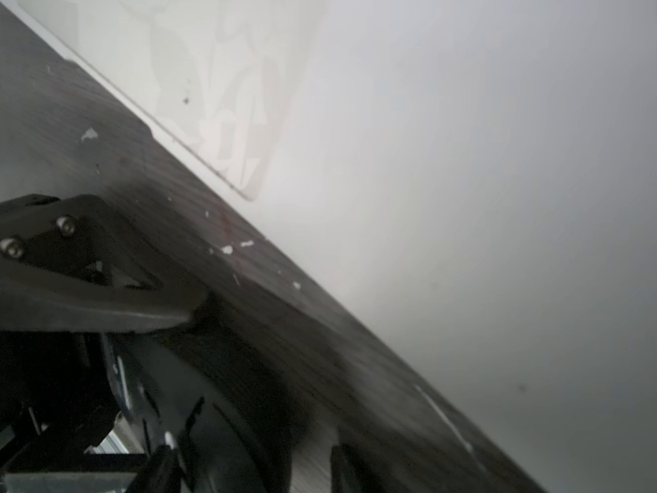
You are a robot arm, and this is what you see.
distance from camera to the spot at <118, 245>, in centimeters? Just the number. 10.8
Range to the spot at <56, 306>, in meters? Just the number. 0.081
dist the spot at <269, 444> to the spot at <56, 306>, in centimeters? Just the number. 6.9
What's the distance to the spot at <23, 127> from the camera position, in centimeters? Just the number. 15.5
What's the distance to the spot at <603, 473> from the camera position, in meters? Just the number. 0.061
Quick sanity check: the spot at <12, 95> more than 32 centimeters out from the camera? No.
